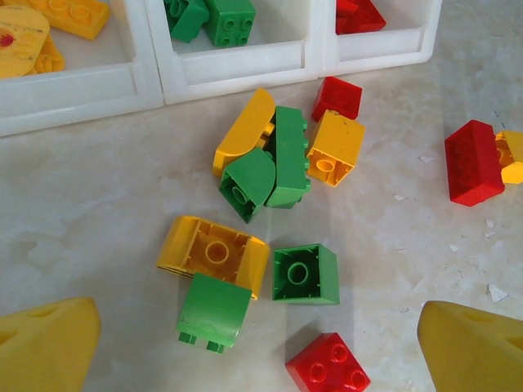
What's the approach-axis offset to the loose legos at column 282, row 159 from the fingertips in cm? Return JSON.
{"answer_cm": 12.6}
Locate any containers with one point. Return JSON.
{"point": [238, 73]}
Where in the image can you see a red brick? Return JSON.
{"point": [328, 364]}
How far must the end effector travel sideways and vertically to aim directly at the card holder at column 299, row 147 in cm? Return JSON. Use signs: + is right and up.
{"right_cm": null, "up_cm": null}
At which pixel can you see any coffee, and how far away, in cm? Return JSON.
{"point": null, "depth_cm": null}
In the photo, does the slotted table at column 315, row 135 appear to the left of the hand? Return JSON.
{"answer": null}
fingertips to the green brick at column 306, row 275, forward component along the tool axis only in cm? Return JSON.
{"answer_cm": 7.8}
